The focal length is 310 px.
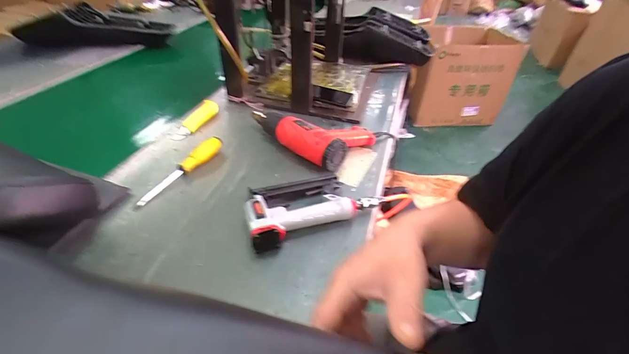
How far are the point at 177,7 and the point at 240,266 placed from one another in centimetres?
155.3

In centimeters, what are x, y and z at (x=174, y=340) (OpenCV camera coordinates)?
(-7.8, 9.2, 17.5)

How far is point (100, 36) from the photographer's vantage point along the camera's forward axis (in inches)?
46.75

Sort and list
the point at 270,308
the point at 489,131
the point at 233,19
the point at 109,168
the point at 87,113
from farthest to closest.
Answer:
the point at 489,131 → the point at 109,168 → the point at 87,113 → the point at 233,19 → the point at 270,308

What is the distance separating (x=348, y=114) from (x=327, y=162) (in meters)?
0.266

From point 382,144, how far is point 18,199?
672mm

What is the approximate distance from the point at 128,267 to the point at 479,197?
0.502 metres

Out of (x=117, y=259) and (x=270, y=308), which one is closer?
(x=270, y=308)

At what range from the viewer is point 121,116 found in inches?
49.65

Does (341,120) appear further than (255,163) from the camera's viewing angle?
Yes

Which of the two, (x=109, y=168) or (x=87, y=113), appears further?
(x=109, y=168)

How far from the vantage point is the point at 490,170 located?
1.217 ft

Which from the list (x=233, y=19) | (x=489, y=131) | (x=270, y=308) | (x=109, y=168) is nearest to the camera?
(x=270, y=308)

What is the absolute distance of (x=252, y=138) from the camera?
0.778 meters

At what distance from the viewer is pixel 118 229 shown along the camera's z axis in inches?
20.58

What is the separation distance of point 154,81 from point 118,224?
37.24 inches

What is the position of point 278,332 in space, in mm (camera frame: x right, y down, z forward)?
(-23, 100, 200)

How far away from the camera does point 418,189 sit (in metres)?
1.690

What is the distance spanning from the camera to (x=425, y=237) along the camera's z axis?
0.319 m

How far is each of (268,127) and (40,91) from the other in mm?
852

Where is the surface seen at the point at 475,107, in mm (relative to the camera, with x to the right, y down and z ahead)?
(1108, -482, 2150)

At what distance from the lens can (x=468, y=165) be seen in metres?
2.053

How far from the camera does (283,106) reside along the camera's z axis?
2.903 feet
